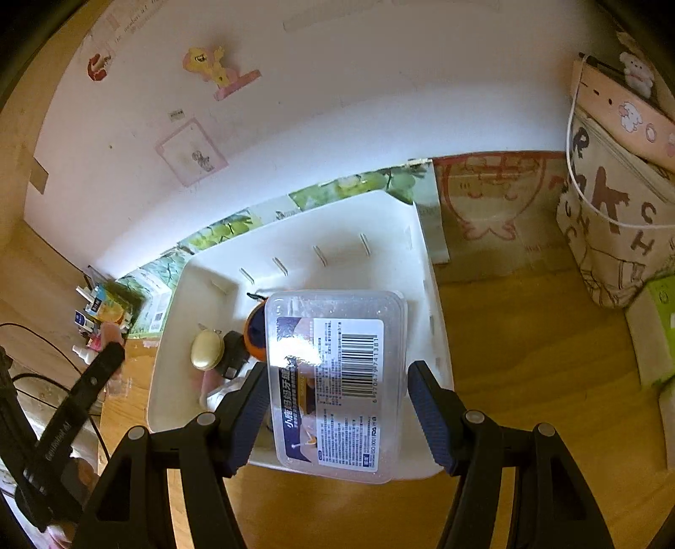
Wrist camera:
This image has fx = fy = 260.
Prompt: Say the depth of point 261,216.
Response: 29.6 centimetres

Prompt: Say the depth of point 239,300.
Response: 36.3 centimetres

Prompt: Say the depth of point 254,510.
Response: 20.9 centimetres

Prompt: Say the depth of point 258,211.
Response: 28.8 centimetres

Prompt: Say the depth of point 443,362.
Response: 15.1 centimetres

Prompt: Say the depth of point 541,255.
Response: 22.9 centimetres

